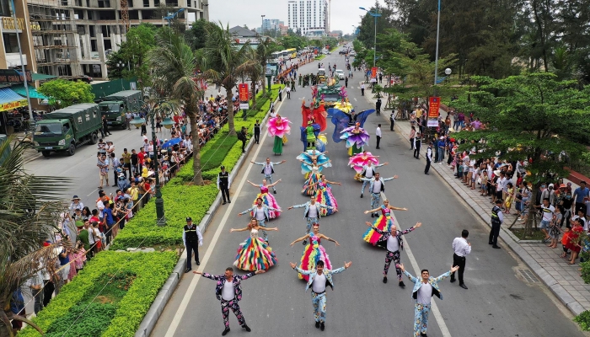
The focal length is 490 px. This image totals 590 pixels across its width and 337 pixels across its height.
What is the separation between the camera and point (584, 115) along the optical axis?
12.7 m

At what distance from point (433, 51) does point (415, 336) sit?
39.7 m

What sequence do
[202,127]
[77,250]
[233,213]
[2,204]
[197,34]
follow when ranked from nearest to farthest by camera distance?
1. [2,204]
2. [77,250]
3. [233,213]
4. [202,127]
5. [197,34]

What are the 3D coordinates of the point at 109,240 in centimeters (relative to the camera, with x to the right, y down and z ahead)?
(-544, 211, 1439)

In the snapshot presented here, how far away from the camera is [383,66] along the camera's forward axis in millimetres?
43094

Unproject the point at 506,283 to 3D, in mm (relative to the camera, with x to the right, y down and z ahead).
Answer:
(5183, 2824, 12062)

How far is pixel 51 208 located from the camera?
8.00 m

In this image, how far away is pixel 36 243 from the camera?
7.90 meters

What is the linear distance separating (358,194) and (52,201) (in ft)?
42.5

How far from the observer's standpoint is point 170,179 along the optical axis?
20984 millimetres

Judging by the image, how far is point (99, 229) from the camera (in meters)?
14.0

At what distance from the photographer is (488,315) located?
10.5 metres

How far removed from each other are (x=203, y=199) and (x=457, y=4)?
32.6 metres

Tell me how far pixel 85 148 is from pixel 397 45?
93.9ft

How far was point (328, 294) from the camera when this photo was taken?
11.5 metres

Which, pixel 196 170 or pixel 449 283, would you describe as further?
pixel 196 170

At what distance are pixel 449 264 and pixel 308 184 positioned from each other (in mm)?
7068

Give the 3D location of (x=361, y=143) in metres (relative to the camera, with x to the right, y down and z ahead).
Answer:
(3.15, -1.18, 23.41)

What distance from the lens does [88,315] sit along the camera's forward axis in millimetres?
9758

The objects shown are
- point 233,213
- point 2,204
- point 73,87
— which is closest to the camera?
point 2,204

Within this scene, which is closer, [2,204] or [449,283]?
[2,204]

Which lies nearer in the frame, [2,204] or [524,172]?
[2,204]

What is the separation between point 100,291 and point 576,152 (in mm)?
12164
